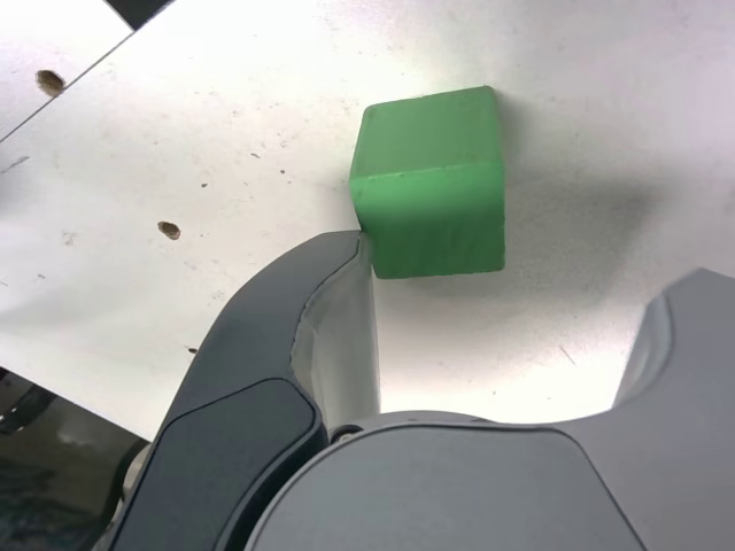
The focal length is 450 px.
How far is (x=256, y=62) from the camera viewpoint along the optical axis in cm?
13.6

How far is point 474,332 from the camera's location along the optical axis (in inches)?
8.69

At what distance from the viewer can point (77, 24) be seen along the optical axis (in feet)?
0.44

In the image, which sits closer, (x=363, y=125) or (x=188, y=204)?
(x=363, y=125)

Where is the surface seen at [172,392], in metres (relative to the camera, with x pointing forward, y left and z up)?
(0.313, 0.134, -0.081)

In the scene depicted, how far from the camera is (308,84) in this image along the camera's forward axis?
13.9 cm

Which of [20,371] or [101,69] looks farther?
[20,371]

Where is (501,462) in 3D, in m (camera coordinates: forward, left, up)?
(0.055, -0.017, -0.023)

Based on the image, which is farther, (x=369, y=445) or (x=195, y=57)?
(x=195, y=57)

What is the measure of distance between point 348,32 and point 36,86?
10.9 cm

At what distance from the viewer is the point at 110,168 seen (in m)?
0.17

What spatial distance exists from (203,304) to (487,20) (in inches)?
7.13

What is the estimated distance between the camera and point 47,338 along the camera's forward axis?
0.909ft

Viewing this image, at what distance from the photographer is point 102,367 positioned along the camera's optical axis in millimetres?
299

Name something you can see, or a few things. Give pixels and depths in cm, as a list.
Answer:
- green cube (432,181): 10.8 cm
- white table (230,127): 15.3 cm

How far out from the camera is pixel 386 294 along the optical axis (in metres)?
0.21

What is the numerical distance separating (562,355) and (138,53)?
0.726 feet

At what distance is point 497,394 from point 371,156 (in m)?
0.19
